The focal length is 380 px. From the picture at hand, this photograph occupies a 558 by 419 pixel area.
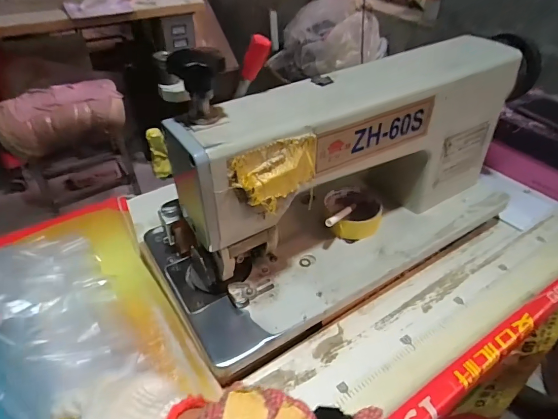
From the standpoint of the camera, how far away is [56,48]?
5.993 ft

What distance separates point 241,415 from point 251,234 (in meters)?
0.184

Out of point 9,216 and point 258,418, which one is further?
point 9,216

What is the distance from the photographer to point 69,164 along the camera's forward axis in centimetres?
180.9

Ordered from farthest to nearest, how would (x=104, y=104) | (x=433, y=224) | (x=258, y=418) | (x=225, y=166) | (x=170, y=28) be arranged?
(x=170, y=28)
(x=104, y=104)
(x=433, y=224)
(x=225, y=166)
(x=258, y=418)

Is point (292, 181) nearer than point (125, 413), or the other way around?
point (125, 413)

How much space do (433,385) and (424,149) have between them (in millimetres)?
278

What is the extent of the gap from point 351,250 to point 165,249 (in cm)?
24.5

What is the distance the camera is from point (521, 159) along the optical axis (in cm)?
78.4

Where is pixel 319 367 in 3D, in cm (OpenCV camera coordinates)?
(4.5, 17.8, 43.5)

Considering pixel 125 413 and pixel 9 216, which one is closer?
pixel 125 413

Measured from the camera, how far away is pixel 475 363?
0.436 meters

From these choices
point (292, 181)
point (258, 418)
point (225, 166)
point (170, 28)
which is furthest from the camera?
point (170, 28)

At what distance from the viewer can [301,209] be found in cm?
57.9

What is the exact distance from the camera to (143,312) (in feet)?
1.481

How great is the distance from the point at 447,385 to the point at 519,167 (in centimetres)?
55.6

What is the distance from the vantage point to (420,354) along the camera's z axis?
44.6 centimetres

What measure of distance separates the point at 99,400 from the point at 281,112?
0.279 metres

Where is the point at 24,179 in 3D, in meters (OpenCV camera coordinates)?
(-1.267, -0.150, 1.917)

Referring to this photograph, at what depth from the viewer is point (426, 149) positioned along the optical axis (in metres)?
0.495

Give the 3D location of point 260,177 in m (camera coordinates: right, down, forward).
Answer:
(-0.016, -0.029, 0.345)

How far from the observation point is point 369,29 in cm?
142.9

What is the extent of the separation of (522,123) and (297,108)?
52.5 centimetres
